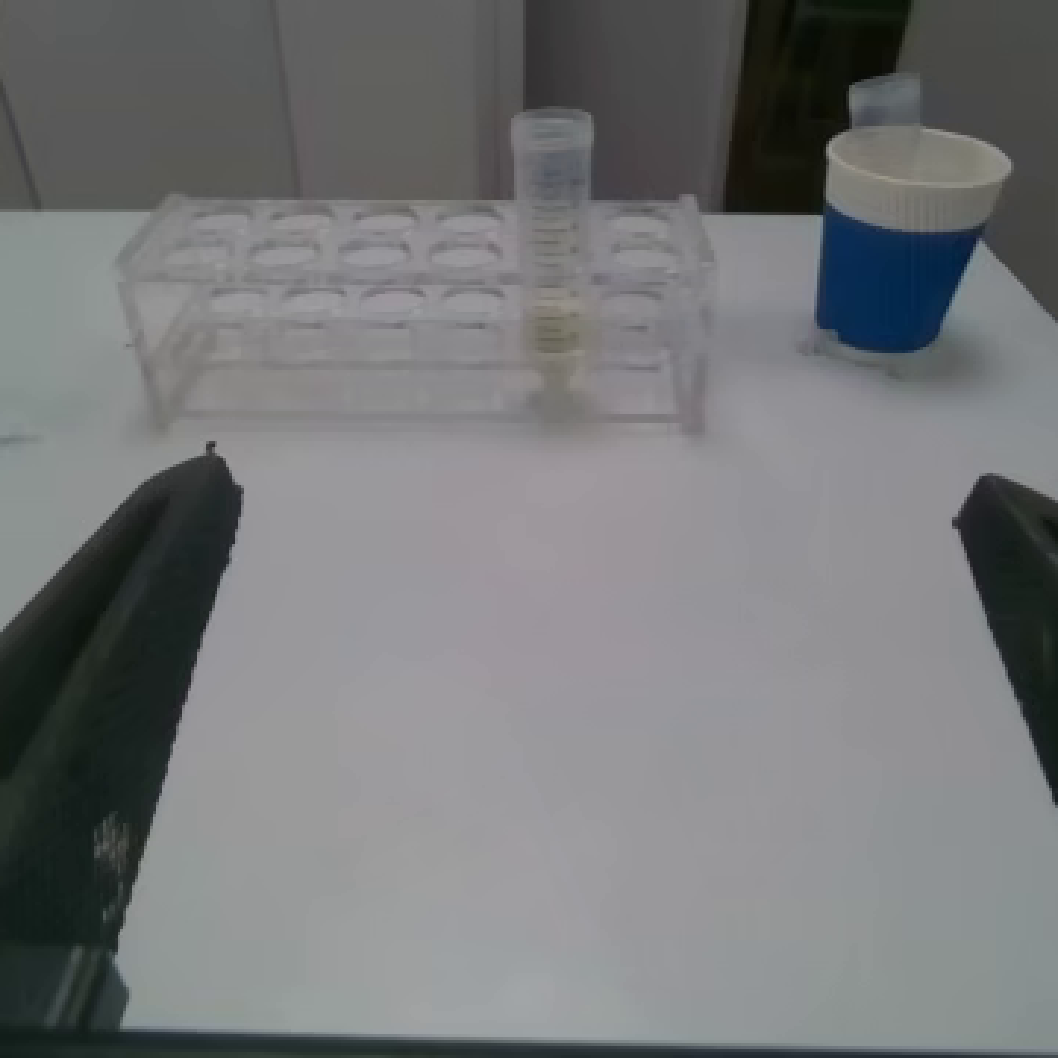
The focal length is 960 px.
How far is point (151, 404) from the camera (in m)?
0.41
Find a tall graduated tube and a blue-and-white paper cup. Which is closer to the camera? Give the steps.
Tall graduated tube: pixel (548, 130), depth ≈ 35.9 cm
Blue-and-white paper cup: pixel (889, 312), depth ≈ 43.6 cm
Depths: 35.9 < 43.6
Closer: tall graduated tube
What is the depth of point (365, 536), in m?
0.36
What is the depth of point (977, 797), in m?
0.27
